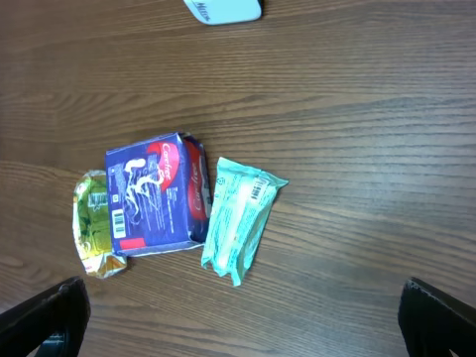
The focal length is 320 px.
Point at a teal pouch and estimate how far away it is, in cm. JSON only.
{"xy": [248, 186], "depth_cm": 35.4}
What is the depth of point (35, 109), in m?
0.55
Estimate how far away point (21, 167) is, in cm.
55.3
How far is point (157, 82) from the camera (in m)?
0.45
